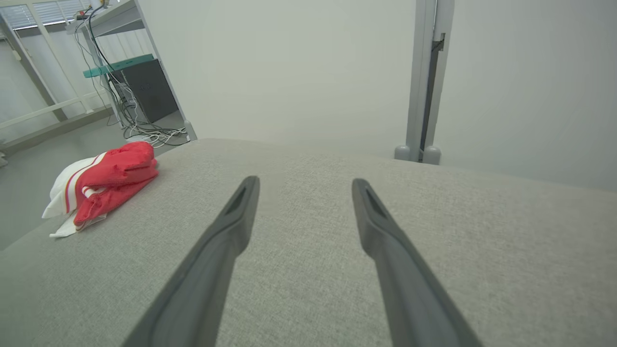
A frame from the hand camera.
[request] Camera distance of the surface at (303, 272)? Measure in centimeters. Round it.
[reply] It's roughly 21 cm from the lens.
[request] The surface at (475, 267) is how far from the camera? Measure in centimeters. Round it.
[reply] It's about 19 cm away.
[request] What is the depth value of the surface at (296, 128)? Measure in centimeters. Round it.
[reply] I'd say 79 cm.
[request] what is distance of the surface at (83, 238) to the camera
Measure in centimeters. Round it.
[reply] Close to 30 cm.
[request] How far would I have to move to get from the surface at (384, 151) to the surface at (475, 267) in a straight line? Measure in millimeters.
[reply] Somewhere around 501 mm.
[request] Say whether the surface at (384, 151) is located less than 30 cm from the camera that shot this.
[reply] no
